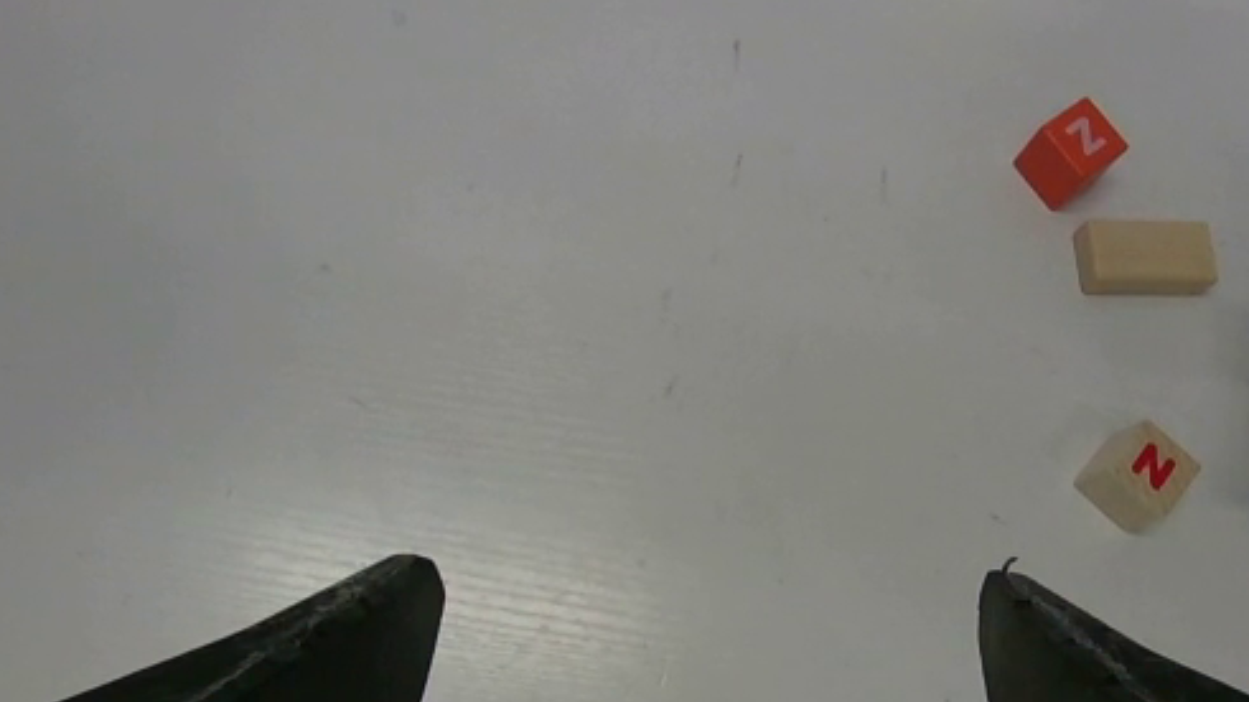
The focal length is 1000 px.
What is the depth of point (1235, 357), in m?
0.442
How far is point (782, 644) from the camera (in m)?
0.380
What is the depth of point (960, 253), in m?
0.430
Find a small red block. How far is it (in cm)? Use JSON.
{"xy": [1079, 146], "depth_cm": 41.8}
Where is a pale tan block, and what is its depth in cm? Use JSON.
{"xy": [1125, 255], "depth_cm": 42.8}
